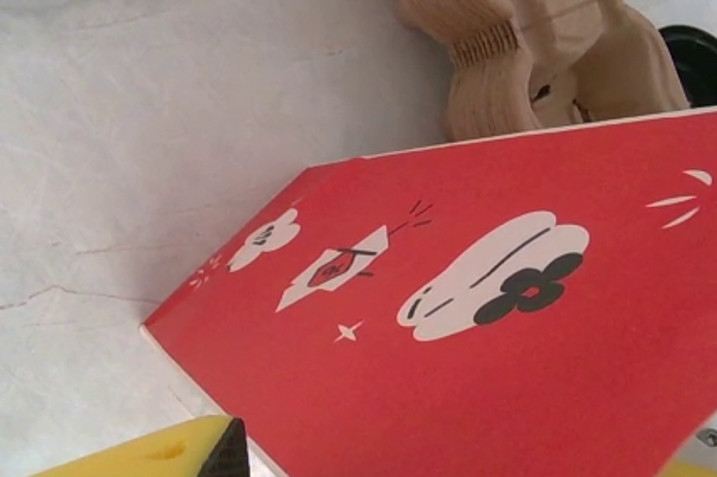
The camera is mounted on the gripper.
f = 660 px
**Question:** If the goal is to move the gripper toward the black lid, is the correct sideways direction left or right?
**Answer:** Right

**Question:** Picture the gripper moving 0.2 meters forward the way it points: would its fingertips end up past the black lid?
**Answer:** No

